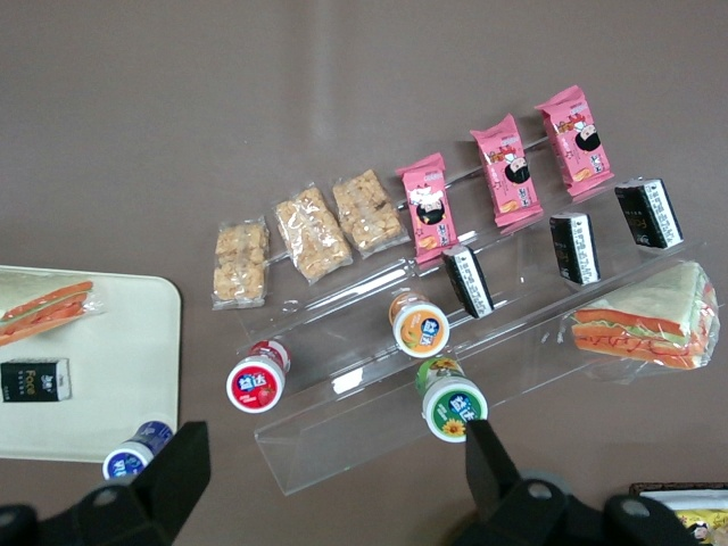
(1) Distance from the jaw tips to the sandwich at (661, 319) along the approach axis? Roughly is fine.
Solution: 0.21 metres.
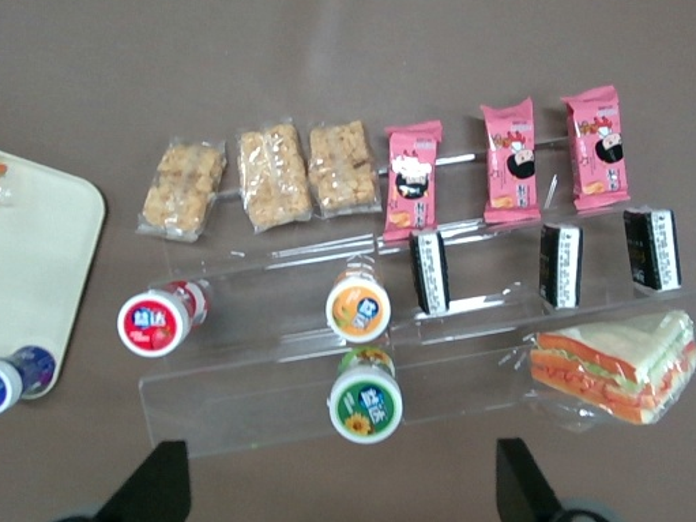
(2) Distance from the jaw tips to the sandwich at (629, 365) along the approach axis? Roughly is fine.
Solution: 0.22 metres.
